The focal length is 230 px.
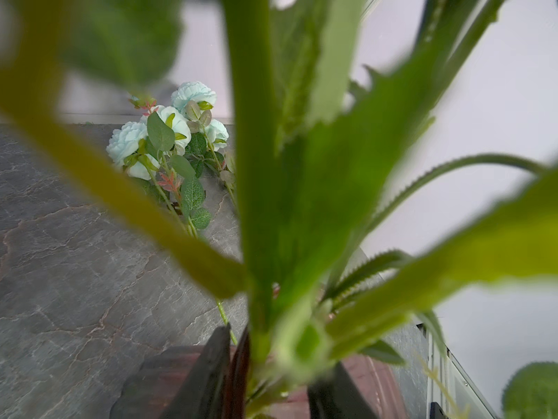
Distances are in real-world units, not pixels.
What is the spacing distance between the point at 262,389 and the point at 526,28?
69.2 centimetres

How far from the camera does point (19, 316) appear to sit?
0.606 ft

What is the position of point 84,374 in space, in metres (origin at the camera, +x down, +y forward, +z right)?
(0.137, 0.195, -0.172)

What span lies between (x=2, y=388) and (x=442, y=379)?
2.481ft

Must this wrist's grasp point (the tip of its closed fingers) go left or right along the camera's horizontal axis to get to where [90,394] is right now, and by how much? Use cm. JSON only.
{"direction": "left", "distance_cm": 15.6}

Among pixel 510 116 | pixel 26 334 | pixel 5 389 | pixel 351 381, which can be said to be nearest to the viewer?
pixel 351 381

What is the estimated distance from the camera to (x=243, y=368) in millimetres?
79

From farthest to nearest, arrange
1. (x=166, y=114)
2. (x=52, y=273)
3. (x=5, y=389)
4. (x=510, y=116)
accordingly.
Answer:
(x=510, y=116)
(x=166, y=114)
(x=52, y=273)
(x=5, y=389)

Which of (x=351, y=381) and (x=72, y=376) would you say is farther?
(x=72, y=376)

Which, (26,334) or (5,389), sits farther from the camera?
(26,334)

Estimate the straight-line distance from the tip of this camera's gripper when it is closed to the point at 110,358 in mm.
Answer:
210

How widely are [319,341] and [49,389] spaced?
24.6 cm

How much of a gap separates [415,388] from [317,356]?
0.579 meters

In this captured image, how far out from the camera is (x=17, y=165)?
0.772ft

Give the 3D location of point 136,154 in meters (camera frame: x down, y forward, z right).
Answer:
(-0.068, 0.294, -0.188)

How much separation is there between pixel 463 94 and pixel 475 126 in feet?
0.223

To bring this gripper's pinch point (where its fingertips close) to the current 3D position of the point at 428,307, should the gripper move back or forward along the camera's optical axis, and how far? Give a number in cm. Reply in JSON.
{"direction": "back", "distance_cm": 2.5}

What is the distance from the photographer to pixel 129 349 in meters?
0.225

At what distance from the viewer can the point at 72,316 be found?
207 millimetres

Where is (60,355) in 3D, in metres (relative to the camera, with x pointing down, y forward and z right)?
(0.120, 0.190, -0.191)

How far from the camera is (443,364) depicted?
614mm

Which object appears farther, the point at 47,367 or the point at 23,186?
the point at 23,186

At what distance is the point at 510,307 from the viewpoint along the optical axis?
583mm

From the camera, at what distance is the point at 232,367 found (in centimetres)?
7.9

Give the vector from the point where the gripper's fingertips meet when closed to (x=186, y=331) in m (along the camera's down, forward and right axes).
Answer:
(0.084, 0.173, -0.101)

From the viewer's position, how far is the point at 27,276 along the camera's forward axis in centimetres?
20.0

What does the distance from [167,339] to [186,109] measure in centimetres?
32.1
